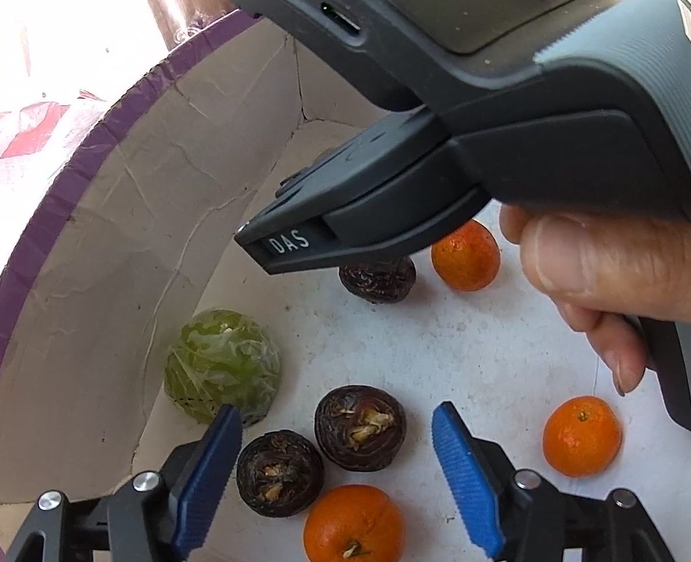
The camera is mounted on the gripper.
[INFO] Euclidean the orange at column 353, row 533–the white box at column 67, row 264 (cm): 14.6
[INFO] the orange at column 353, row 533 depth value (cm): 10.9
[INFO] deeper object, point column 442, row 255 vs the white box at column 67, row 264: point column 442, row 255
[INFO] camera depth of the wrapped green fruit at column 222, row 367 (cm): 14.5
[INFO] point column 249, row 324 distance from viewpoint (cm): 16.2
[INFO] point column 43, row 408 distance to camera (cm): 9.1
